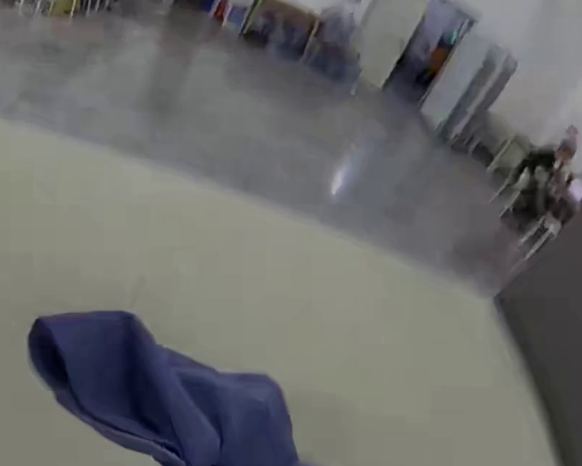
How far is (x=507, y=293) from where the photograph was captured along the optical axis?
1273mm

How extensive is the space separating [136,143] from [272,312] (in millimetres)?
1586

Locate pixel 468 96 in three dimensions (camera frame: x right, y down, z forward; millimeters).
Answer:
(2841, -2171, 6069)

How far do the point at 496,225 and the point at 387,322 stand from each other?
4.002m

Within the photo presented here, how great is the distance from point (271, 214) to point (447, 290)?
59.0 centimetres

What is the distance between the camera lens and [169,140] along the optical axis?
2.207 m

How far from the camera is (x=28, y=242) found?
61.0 cm

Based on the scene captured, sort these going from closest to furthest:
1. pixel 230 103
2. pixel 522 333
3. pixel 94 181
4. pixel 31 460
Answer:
1. pixel 31 460
2. pixel 94 181
3. pixel 522 333
4. pixel 230 103

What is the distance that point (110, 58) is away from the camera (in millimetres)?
2910

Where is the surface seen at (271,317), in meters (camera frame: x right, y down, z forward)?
(-0.034, 0.154, 0.753)

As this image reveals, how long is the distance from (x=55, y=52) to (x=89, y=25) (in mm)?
1142

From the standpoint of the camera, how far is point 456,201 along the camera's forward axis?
4.149 m

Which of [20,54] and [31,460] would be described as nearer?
[31,460]

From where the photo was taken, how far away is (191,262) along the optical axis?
0.768 meters

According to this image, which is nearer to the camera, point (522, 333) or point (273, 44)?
point (522, 333)

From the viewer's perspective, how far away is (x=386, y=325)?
0.915 meters

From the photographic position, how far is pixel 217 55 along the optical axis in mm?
4287

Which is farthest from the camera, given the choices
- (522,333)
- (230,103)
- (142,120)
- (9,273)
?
(230,103)

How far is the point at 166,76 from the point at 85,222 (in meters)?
2.717

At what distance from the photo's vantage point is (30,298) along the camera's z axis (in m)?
0.531

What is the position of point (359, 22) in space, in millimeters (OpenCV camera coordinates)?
(1231, -3425, 6287)

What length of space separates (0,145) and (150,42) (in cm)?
347.8

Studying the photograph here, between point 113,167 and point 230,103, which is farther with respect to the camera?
point 230,103
